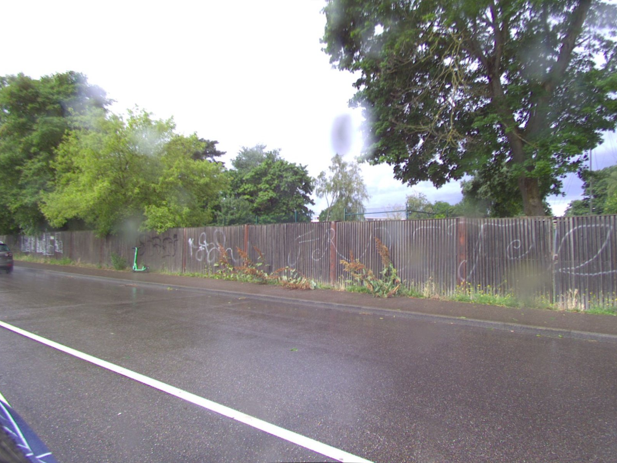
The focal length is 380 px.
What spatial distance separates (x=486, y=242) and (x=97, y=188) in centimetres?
1561

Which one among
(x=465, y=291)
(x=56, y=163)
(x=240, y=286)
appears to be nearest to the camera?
(x=465, y=291)

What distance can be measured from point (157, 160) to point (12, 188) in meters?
11.5

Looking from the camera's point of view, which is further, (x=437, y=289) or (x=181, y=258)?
(x=181, y=258)

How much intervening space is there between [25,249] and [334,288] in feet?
98.2

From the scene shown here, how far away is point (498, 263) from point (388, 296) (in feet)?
9.02

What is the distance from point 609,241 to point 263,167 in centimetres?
6217

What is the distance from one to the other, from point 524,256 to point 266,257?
325 inches

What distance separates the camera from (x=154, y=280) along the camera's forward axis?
15515 mm

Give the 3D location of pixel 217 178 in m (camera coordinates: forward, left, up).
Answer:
(22.74, 5.33, 3.06)

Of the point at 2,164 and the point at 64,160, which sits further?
the point at 2,164

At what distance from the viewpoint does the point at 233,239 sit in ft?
49.3

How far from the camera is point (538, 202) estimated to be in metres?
16.5

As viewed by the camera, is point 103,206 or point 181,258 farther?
point 103,206

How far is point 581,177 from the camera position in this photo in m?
18.0

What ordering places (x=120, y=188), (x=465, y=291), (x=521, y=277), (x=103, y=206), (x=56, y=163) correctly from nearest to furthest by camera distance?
(x=521, y=277) → (x=465, y=291) → (x=103, y=206) → (x=120, y=188) → (x=56, y=163)

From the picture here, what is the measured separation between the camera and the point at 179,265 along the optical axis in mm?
17280

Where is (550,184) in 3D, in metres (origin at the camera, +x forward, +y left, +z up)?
(17.78, -11.35, 2.13)

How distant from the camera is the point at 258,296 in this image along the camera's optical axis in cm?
1296

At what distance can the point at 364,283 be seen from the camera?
11.3 m

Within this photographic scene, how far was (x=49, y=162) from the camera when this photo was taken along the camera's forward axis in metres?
22.5

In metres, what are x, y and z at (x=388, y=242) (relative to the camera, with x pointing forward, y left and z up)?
(10.98, -2.31, -0.30)

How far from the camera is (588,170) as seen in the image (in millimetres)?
17684
